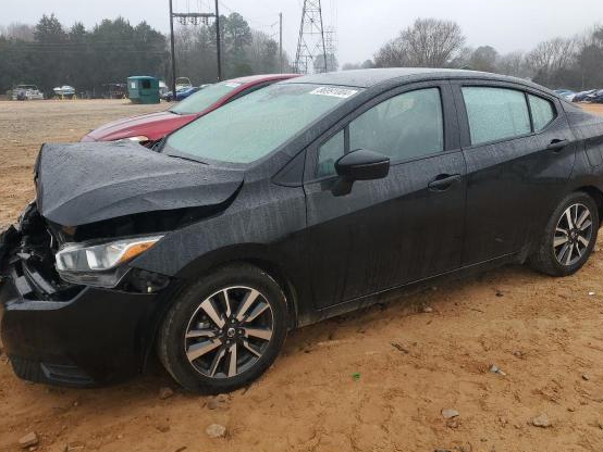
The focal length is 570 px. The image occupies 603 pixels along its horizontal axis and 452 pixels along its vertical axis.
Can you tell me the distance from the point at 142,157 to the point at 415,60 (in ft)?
210

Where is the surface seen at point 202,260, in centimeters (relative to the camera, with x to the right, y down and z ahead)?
(-48, 17, 276)

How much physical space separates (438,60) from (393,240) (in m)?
61.7

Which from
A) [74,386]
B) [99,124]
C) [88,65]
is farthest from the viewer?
[88,65]

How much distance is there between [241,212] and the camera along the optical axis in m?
2.91

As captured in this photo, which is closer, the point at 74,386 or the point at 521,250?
the point at 74,386

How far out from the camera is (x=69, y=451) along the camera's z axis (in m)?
2.63

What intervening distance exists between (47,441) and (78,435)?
5.5 inches

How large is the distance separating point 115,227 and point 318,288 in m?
1.15

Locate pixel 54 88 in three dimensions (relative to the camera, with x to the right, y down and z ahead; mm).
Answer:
(-28862, -16114, 66836)

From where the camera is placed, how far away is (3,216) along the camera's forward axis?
260 inches

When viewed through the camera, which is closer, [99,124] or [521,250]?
[521,250]

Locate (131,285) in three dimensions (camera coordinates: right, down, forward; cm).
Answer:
(-79, 28, 264)

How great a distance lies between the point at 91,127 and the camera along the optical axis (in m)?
18.3

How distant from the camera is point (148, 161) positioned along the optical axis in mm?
3292

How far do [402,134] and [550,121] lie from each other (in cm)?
151

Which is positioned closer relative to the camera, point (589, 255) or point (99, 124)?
point (589, 255)

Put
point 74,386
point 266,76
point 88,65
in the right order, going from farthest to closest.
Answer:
point 88,65
point 266,76
point 74,386

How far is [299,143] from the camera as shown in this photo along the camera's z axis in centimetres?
316

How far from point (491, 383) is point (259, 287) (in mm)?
1393

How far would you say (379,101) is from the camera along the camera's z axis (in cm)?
346

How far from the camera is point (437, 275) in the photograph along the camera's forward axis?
372cm

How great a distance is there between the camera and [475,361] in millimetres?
3360
